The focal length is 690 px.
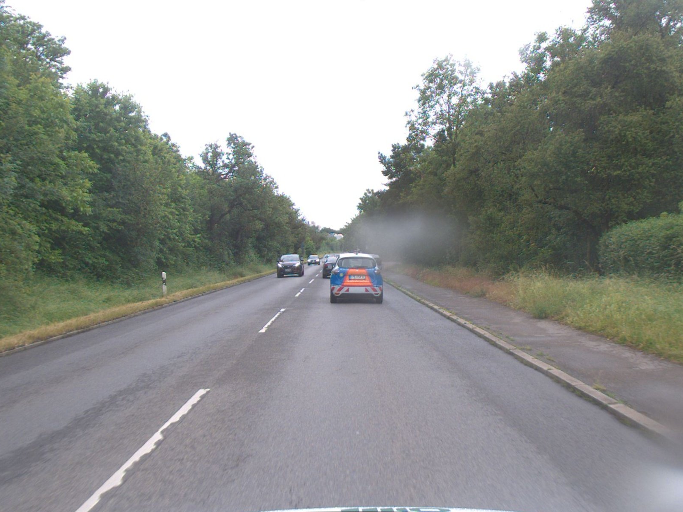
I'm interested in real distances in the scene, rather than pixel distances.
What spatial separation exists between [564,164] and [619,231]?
2698 mm

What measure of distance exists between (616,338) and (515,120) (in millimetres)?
13358

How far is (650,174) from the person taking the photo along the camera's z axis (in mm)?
21030

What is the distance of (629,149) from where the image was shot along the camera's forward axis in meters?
21.2

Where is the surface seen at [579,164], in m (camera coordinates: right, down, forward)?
(7.48, -2.76, 21.45)

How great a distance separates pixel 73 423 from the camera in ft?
22.3

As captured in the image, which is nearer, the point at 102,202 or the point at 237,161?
the point at 102,202

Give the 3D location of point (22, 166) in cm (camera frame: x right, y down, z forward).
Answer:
(-1027, -276, 2249)

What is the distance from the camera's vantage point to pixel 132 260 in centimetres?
3110

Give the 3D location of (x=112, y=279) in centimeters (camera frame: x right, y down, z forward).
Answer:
(-1000, 99, 3033)

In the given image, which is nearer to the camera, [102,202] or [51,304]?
[51,304]

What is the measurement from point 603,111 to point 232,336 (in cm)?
1454

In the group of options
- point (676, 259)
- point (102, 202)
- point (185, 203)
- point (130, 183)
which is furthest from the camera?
point (185, 203)

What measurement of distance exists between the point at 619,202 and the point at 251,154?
3726 centimetres

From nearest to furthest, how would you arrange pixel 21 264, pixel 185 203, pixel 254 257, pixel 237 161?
pixel 21 264
pixel 185 203
pixel 237 161
pixel 254 257

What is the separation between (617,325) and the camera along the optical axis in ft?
39.5

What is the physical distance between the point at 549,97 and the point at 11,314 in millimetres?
16944

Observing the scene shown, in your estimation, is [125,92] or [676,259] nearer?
[676,259]

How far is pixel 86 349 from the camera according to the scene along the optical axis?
1281 cm

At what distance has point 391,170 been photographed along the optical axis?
61.2 meters

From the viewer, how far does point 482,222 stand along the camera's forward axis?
27.5 metres

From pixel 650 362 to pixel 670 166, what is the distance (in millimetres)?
14051

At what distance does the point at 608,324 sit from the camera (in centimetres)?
1232
